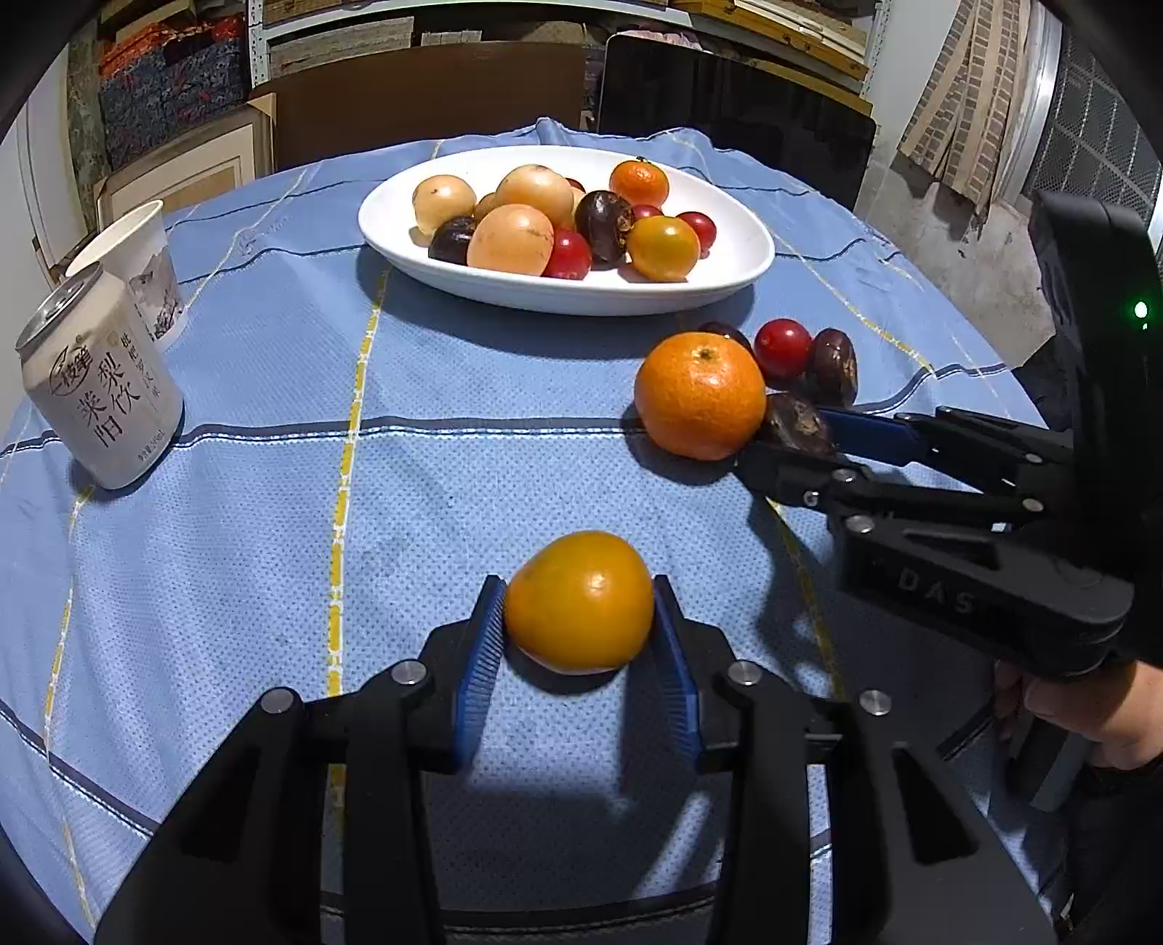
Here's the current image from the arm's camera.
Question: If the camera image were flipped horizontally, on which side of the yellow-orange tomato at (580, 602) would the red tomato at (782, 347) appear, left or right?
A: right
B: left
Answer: B: left

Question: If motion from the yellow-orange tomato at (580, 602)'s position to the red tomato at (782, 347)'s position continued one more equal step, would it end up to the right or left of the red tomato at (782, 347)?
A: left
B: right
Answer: B: right

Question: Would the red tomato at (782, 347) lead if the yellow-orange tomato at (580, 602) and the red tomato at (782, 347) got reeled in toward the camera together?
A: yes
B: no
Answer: B: no

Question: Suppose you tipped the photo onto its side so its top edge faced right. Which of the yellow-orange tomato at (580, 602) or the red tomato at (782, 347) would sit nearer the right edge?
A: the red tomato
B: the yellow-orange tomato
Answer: A: the red tomato

